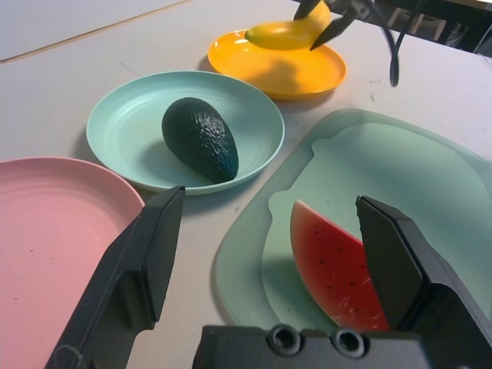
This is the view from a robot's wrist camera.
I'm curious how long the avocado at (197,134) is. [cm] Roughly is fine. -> 8 cm
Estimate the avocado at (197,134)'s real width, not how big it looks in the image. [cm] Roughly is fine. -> 5 cm
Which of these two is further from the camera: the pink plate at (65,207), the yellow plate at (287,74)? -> the yellow plate
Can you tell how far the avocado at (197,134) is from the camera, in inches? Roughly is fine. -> 10 in
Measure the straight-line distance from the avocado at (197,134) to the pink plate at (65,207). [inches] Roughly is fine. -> 5 in
